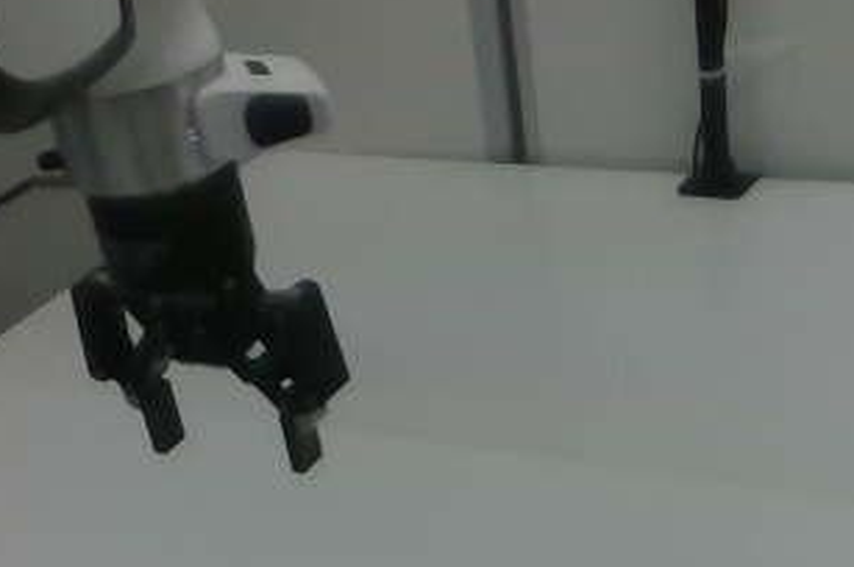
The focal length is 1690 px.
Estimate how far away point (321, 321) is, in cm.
84.2
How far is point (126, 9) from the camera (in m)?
0.722
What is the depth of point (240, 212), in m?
0.828
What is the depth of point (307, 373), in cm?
83.9
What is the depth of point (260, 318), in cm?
85.6
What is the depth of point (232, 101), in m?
0.783
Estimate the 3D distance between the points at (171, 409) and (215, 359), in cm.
7.4
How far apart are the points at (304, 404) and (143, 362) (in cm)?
9.2
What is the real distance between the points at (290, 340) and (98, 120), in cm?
13.8
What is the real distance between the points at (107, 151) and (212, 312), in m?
0.104
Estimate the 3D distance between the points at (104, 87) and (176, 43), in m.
0.039
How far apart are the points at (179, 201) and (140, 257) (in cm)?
3.4
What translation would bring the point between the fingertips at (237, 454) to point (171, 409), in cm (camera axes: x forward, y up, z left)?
1.2, 2.5, 3.8
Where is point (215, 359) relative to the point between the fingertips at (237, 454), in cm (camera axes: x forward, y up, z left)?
-5.0, 4.6, 0.4
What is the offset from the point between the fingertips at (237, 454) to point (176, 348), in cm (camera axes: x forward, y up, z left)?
-4.1, 5.3, 2.6
